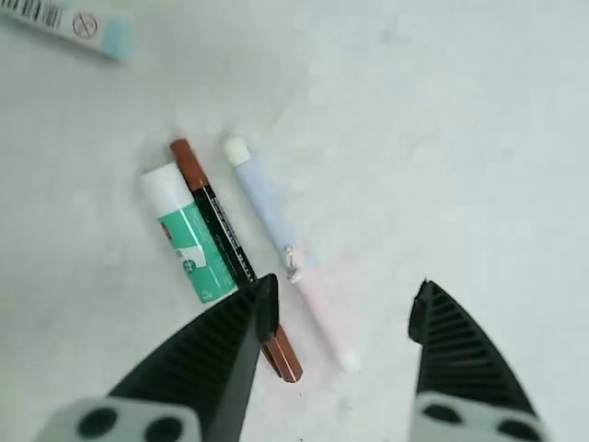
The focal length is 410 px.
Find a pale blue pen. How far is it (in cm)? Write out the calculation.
Location: (304, 275)
Endpoints: (228, 138), (355, 370)
Span in pixels = √((355 - 228)² + (370 - 138)²) = 264 px
Physical span ≈ 14.2 cm
Depth = focal length × physical span / span in pixels = 410 × 14.2 / 264 = 22.1 cm
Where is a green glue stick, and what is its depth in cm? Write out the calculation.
Location: (180, 220)
Endpoints: (170, 242), (205, 225)
Span in pixels = √((205 - 170)² + (242 - 225)²) = 39 px
Physical span ≈ 1.8 cm
Depth = focal length × physical span / span in pixels = 410 × 1.8 / 39 = 18.9 cm
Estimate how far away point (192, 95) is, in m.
0.198
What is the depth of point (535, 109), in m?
0.215
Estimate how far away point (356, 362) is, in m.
0.230
